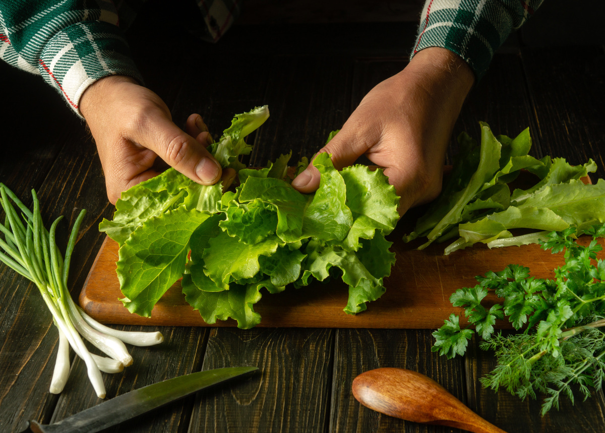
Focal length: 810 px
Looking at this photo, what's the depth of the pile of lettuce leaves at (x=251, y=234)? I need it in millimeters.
Approx. 631 mm.
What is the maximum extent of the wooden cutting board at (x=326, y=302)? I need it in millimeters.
Approx. 425 mm.
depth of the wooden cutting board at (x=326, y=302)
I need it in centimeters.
Approx. 66.3 cm.
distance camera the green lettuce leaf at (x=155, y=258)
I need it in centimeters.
Approx. 64.0 cm.
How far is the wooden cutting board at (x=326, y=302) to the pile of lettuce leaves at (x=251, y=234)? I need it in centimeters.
Approx. 8.8 cm.
